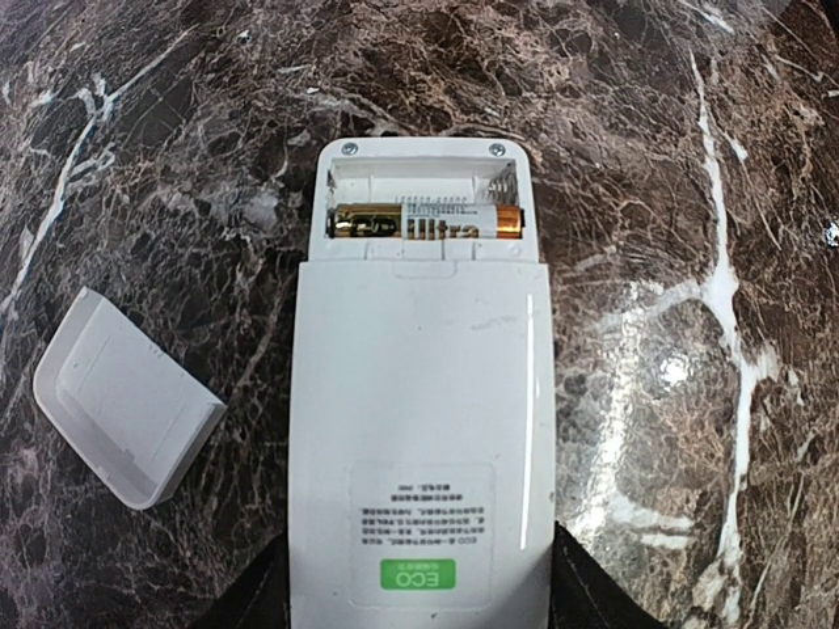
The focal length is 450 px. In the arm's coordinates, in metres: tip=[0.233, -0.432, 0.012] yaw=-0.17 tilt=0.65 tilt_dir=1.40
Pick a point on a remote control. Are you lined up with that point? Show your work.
Remote control: pixel (420, 433)
Spot straight below the gripper: (419, 554)
Gap right in the picture ≈ 0.000 m
Gap up in the picture ≈ 0.029 m
Picture right, in the arm's axes = (cos(yaw), sin(yaw)) = (cos(-0.17), sin(-0.17)) = (0.986, -0.169)
Picture up, in the arm's axes = (-sin(yaw), cos(yaw)) = (0.169, 0.986)
Move = gap right × picture right + gap up × picture up = 0.000 × (0.986, -0.169) + 0.029 × (0.169, 0.986) = (0.005, 0.029) m
New position = tip + move = (0.233, -0.432) + (0.005, 0.029) = (0.238, -0.403) m
Distance to move = √(0.005² + 0.029²) = 0.029 m
Lined up (within 0.02 m)? 0.029 ≥ 0.02, so no
